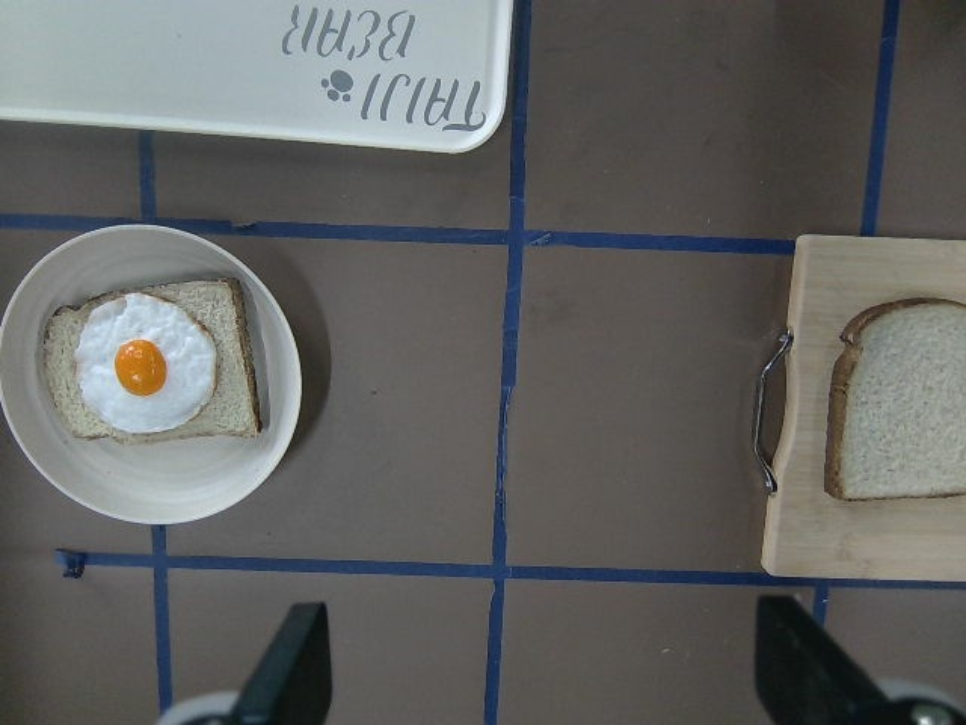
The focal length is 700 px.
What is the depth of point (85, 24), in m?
0.445
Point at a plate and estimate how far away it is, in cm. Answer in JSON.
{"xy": [172, 482], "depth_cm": 48.8}
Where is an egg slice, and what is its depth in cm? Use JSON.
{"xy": [142, 355], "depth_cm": 45.0}
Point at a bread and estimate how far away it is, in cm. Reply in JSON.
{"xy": [213, 301], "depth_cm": 45.7}
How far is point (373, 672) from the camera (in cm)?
52.0
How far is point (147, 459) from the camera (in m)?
0.490
